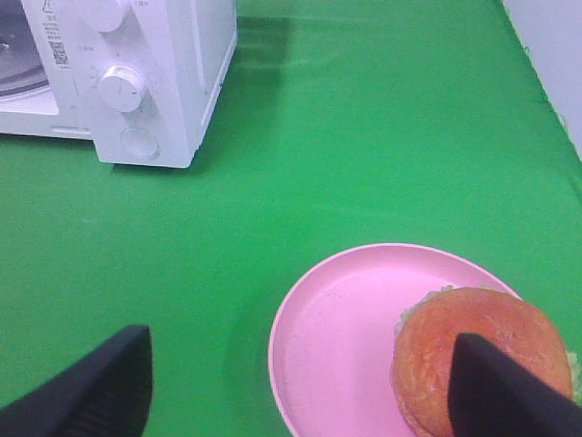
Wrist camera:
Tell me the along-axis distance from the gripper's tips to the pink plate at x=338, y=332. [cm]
24.4 centimetres
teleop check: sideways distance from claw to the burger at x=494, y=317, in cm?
11.2 centimetres right
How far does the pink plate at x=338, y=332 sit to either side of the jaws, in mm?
30 millimetres right
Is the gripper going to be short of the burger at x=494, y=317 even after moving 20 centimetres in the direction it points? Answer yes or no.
No
